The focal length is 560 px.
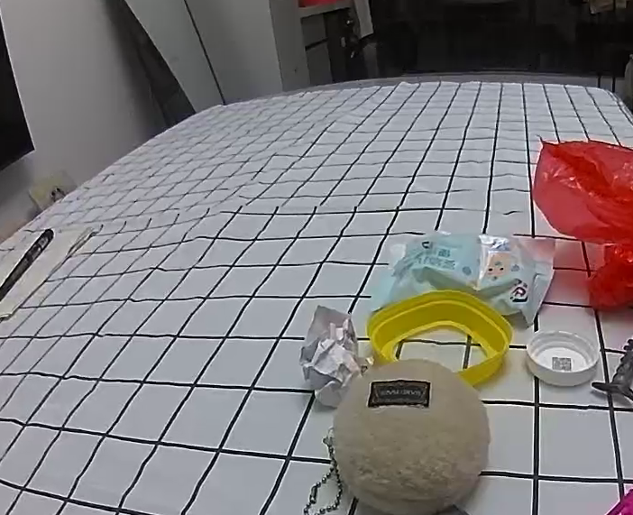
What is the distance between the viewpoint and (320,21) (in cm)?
312.2

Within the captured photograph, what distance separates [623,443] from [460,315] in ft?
0.411

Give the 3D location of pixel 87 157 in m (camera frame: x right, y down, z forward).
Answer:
(-0.861, -0.413, 1.947)

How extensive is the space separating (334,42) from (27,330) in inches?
122.79

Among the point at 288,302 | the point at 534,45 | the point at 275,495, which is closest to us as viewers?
the point at 275,495

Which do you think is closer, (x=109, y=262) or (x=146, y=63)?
(x=109, y=262)

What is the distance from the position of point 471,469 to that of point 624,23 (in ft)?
12.498

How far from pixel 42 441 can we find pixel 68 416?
0.024m

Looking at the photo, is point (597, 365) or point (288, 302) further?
point (288, 302)

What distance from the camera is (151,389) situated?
1.053 feet

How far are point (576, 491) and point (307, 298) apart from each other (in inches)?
8.77

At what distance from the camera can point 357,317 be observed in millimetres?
344

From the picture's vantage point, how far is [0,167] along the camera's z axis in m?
1.460

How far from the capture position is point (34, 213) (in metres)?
1.678

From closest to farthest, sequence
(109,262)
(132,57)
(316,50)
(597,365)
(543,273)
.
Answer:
(597,365), (543,273), (109,262), (132,57), (316,50)

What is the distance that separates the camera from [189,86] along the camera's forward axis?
2455 mm

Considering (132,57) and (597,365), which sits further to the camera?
(132,57)

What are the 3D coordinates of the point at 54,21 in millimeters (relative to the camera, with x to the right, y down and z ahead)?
(-958, -904, 1725)

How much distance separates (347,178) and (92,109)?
5.705 ft

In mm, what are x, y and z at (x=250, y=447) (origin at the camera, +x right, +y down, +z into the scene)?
(-34, 92, 261)

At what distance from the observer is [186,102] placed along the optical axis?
8.063 feet

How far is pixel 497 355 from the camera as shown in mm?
266

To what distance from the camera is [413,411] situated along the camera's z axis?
204 mm
